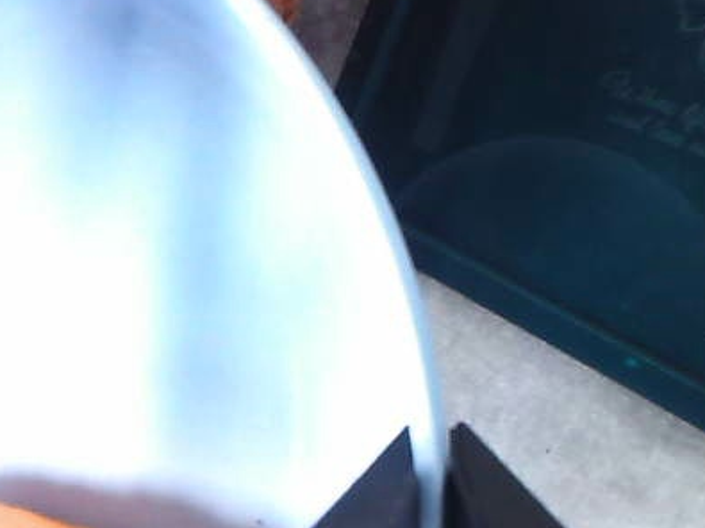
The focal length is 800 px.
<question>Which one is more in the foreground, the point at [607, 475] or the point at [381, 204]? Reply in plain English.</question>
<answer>Checking the point at [607, 475] against the point at [381, 204], the one with less depth is the point at [381, 204].</answer>
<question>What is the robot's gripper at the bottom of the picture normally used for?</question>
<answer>It is used to grasp and hold objects.</answer>
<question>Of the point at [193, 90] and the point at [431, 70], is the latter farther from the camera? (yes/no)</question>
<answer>Yes</answer>
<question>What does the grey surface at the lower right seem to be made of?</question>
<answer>It looks like concrete or a speckled stone-like material.</answer>
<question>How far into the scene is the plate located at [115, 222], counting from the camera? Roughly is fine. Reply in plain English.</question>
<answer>Looking through the camera, the plate located at [115, 222] is about 16 cm away.</answer>
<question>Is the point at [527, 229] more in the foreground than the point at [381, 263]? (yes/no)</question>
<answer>No</answer>
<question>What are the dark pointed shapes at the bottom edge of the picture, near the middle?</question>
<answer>The gripper's fingers</answer>
